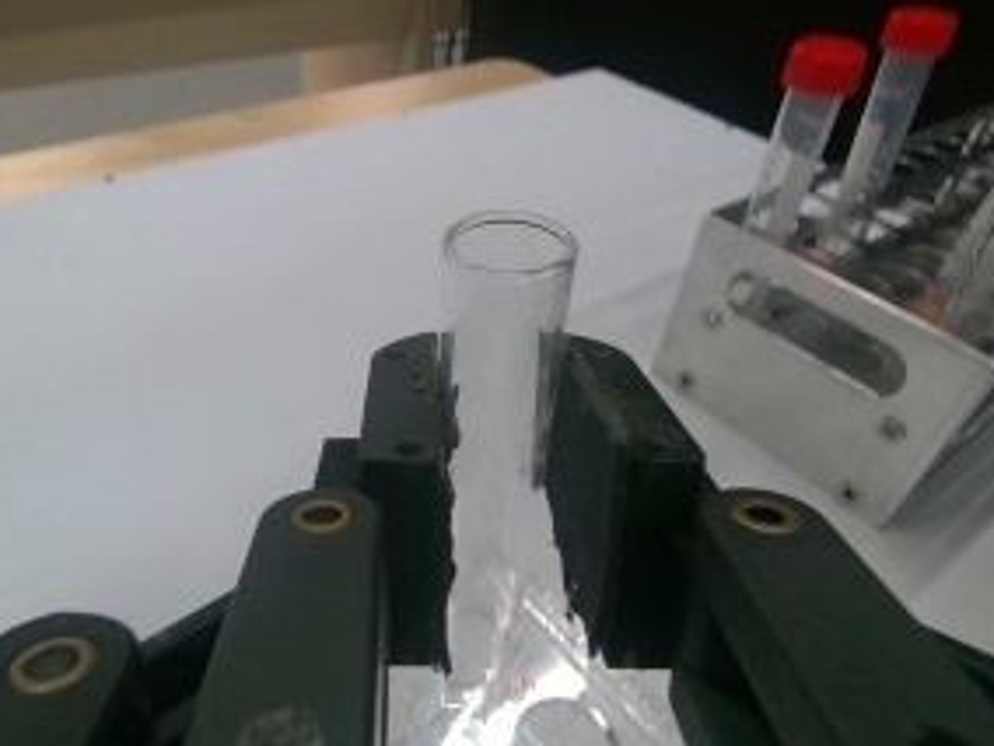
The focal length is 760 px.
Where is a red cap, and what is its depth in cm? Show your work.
Location: (827, 61)
Opposite edges: (790, 59), (863, 70)
Size in pixels = √((863 - 790)² + (70 - 59)²) = 74 px
Real size ≈ 2.1 cm
Distance from the camera = focal length × real size / size in pixels = 760 × 2.1 / 74 = 21.6 cm
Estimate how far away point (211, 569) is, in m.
0.229
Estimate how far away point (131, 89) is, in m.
2.044
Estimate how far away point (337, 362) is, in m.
0.307
